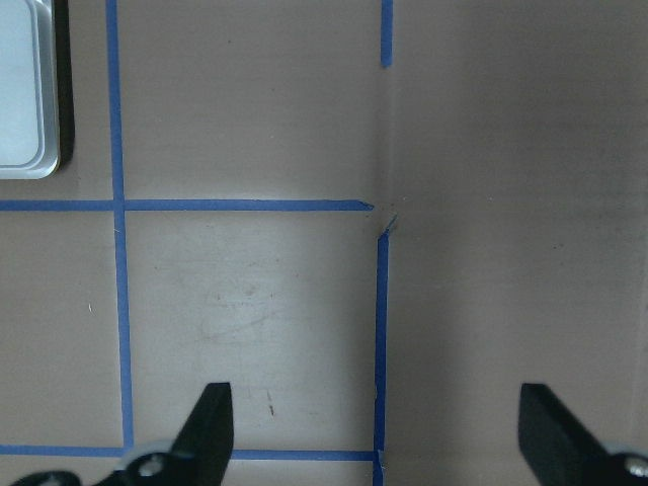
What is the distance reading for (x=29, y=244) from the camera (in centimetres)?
42.7

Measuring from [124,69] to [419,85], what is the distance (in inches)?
10.07

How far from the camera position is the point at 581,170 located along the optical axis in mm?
421

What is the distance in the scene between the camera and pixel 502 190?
0.423 m

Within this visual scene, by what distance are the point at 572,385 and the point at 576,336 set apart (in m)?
0.049

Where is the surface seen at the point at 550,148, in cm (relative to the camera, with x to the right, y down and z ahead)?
(19.3, -8.3, 41.9)

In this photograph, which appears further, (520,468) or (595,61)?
(520,468)

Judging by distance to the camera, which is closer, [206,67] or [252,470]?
[206,67]

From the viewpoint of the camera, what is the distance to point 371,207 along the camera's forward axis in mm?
424

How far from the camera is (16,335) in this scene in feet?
1.440

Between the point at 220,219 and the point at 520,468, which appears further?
the point at 520,468

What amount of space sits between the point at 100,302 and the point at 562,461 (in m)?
0.422

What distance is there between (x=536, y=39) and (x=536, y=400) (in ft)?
1.234

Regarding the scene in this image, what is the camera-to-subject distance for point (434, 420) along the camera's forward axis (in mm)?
451

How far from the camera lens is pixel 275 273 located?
43.2 centimetres

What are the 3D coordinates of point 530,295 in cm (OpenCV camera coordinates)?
(18.2, 4.9, 43.6)

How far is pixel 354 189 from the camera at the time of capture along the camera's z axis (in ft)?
1.385

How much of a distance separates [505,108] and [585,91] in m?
0.071

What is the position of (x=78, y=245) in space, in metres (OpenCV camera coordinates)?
(-0.229, 0.004, 0.428)

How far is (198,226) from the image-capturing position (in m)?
0.426

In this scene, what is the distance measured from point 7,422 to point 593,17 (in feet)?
2.134
